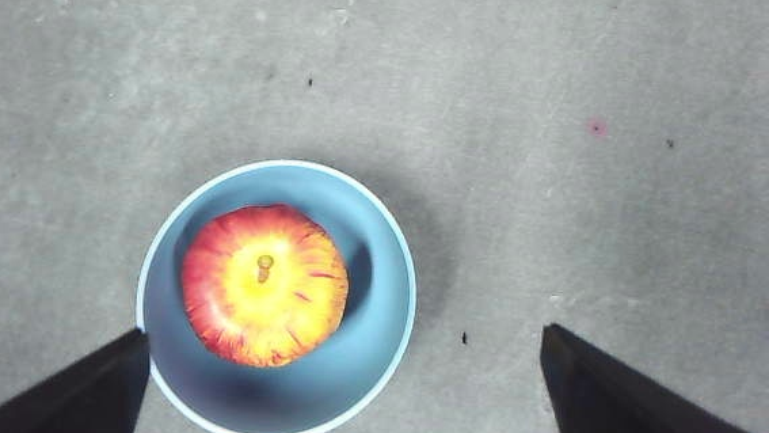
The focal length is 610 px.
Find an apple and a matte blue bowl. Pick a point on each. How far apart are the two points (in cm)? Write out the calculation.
Apple: at (263, 272), depth ≈ 25.6 cm
Matte blue bowl: at (290, 403), depth ≈ 26.6 cm
Offset across the image ≈ 5.9 cm
Depth offset = 26.6 - 25.6 = 1.0 cm
Total distance = sqrt(offset across the image^2 + depth offset^2) = sqrt(5.9^2 + 1.0^2) = 6.0 cm
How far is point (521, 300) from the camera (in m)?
0.306
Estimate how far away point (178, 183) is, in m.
0.340
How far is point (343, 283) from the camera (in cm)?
26.6
